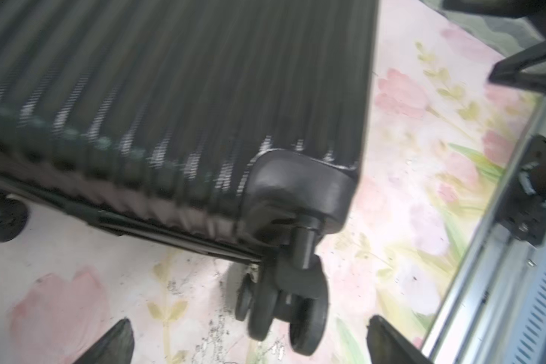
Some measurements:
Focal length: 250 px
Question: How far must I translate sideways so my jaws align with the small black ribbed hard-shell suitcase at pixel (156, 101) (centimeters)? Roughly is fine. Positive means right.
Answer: -6

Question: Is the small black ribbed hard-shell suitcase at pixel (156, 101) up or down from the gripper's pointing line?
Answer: up

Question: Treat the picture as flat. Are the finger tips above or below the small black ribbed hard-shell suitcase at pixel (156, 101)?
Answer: below

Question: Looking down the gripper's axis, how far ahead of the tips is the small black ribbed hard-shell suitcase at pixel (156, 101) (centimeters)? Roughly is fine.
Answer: 9

